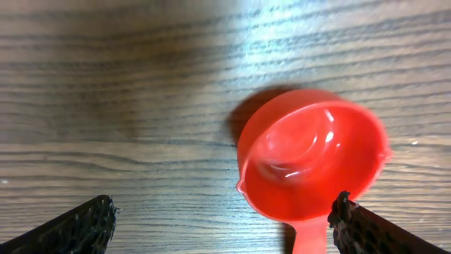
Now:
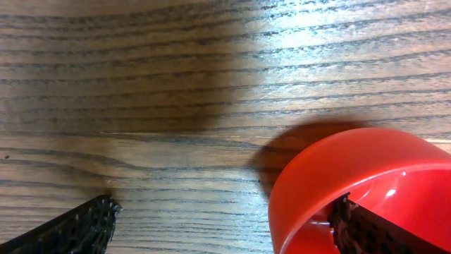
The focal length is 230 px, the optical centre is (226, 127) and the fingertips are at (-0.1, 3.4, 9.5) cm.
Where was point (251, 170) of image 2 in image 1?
[222, 162]
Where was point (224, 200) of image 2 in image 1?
[204, 184]
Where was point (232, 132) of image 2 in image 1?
[207, 135]
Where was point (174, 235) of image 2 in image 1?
[168, 213]
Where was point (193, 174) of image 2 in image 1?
[181, 166]
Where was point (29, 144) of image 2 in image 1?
[61, 148]
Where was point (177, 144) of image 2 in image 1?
[168, 145]
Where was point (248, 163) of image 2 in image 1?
[220, 156]
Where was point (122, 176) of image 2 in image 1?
[129, 170]
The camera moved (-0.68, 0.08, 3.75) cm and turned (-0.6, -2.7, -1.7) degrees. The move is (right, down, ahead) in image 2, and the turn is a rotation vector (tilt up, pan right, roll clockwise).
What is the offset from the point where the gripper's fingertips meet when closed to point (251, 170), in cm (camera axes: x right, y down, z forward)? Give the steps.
Match in image 1: (222, 162)
Lens distortion: small
Without the rotation = (222, 162) rotated by (0.6, 2.7, 1.7) degrees = (232, 160)
Disparity in x = 232 - 251 = -19 px
Pixels from centre = 232 - 226 = 6 px
Depth = (focal length * move right - pixels from centre * move ahead) / disparity = (230 * (-0.68) - 6 * 3.75) / (-19) = (-156.4 - 22.5) / (-19) = -178.9 / (-19) = 9.4 cm
Right of the camera = (x - centre x) * depth / focal length = (251 - 226) * 9.4 / 230 = 1.0 cm
Down from the camera = (y - centre y) * depth / focal length = (170 - 127) * 9.4 / 230 = 1.8 cm
Offset = (right, down, depth) - fingertips = (1.0, 1.8, 9.4) - (-0.1, 3.4, 9.5) = (1.1, -1.6, -0.1) cm
Between the fingers? maybe
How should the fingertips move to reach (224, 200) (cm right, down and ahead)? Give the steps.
Match in image 1: (204, 184)
Lens distortion: small
Without the rotation = (204, 184) rotated by (0.6, 2.7, 1.7) degrees = (213, 181)
Disparity in y = 181 - 200 = -19 px
Pixels from centre = 181 - 127 = 54 px
Depth = (focal length * move down - pixels from centre * move ahead) / disparity = (230 * 0.08 - 54 * 3.75) / (-19) = (18.4 - 202.5) / (-19) = -184.1 / (-19) = 9.7 cm
Right of the camera = (x - centre x) * depth / focal length = (224 - 226) * 9.7 / 230 = -0.1 cm
Down from the camera = (y - centre y) * depth / focal length = (200 - 127) * 9.7 / 230 = 3.1 cm
Offset = (right, down, depth) - fingertips = (-0.1, 3.1, 9.7) - (-0.1, 3.4, 9.5) = (0.0, -0.3, 0.2) cm
Between the fingers? yes
